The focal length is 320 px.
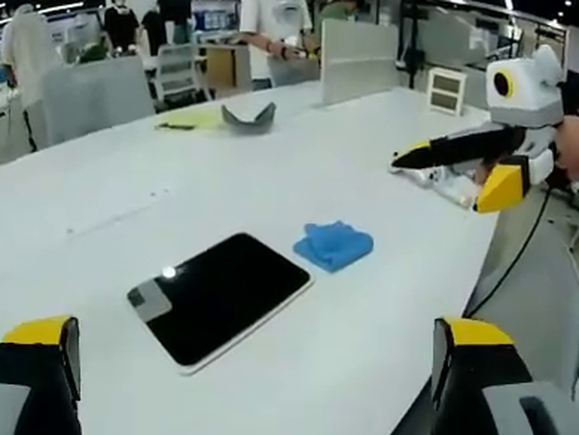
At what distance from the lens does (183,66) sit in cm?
283.8

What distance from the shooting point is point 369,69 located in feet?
4.68

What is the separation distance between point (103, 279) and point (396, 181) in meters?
0.66

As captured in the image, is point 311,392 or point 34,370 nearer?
point 34,370

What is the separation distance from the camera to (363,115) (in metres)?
1.18

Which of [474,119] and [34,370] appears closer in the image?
[34,370]

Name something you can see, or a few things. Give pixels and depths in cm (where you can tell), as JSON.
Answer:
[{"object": "white table", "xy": [54, 221], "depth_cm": 52.8}, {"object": "mirror", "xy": [224, 298]}, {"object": "yellow sheet", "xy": [186, 121], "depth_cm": 105.6}, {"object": "small crumpled blue cloth", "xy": [335, 246], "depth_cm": 51.0}]

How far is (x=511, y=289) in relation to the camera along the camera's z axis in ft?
1.32

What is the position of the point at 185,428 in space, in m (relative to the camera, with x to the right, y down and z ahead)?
(-0.100, 0.227, 0.267)

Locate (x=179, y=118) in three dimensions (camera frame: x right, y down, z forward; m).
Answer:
(-0.405, -0.364, 1.079)

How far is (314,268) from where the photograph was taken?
0.49m

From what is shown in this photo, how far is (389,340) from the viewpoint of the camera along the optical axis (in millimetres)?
380

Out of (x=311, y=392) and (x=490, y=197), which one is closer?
(x=490, y=197)

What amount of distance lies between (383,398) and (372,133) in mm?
867

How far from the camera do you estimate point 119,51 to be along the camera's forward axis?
3156 millimetres

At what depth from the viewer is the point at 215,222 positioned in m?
0.57

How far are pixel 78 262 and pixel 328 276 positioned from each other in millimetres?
413

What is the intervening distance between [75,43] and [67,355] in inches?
272.53
